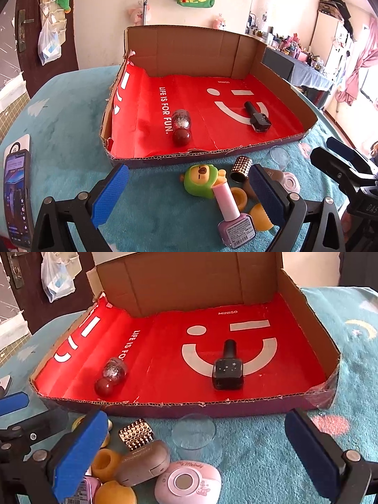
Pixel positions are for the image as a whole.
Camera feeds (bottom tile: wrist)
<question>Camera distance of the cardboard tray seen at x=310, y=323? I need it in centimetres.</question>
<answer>21.4 cm</answer>
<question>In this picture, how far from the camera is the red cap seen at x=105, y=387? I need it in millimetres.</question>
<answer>253 mm</answer>
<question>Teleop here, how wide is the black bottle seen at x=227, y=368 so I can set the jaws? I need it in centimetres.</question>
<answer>3.4 cm</answer>
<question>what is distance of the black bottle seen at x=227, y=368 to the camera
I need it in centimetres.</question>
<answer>23.6 cm</answer>
